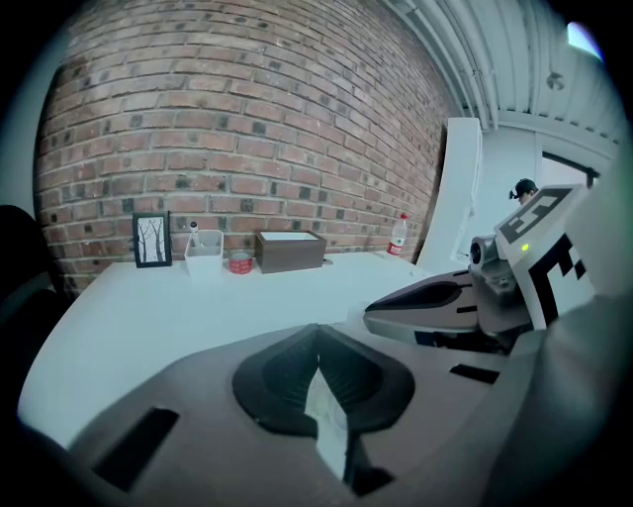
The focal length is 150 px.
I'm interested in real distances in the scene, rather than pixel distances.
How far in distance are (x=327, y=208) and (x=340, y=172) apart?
0.15 m

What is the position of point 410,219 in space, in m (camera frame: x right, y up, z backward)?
(0.665, 0.227, -0.939)

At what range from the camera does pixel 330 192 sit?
0.55 m

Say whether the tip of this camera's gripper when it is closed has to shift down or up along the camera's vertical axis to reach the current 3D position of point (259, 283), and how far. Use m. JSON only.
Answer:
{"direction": "down", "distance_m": 0.025}

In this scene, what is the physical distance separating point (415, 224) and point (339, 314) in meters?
1.06

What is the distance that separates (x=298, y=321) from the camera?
10.30 inches

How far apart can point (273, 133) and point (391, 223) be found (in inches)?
29.69

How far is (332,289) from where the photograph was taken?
0.38 m

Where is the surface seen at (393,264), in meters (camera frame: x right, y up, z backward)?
(0.348, -0.061, -0.634)

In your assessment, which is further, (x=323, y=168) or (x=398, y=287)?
(x=323, y=168)

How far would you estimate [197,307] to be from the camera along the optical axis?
0.754ft

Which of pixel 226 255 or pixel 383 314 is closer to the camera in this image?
pixel 383 314

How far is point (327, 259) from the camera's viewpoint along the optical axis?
561 mm

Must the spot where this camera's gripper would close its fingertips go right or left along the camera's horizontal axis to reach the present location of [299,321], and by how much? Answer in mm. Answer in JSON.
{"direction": "left", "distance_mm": 40}

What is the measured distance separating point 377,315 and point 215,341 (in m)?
0.23

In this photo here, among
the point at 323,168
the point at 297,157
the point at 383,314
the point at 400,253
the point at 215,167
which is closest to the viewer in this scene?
the point at 383,314

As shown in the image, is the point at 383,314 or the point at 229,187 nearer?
the point at 383,314

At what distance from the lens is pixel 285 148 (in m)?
0.40

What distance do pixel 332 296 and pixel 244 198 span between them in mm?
370

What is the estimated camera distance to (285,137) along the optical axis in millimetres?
387

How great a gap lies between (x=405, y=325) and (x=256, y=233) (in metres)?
0.43

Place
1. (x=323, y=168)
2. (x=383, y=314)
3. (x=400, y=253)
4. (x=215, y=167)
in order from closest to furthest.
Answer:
(x=383, y=314), (x=215, y=167), (x=323, y=168), (x=400, y=253)

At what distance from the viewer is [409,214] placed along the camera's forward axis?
2.973 feet

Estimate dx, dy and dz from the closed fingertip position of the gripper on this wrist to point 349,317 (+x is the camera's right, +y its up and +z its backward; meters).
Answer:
(0.061, -0.084, -0.183)

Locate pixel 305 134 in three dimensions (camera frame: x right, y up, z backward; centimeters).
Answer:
(-3.7, 38.1, -41.1)

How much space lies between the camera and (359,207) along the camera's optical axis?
2.124ft

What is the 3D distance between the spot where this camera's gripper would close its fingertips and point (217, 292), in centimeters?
28.4
